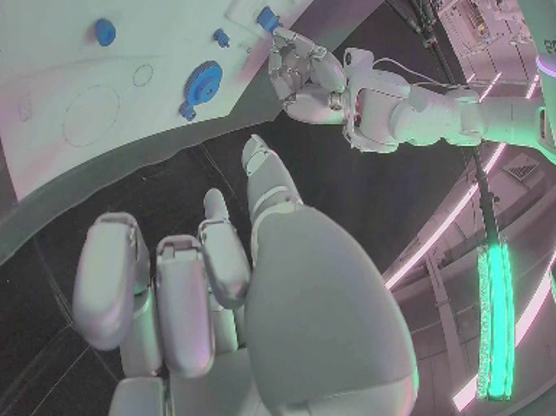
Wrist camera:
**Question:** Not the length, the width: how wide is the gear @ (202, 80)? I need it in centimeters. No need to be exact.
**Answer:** About 6cm.

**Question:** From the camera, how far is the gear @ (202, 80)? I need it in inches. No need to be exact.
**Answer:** About 9in.

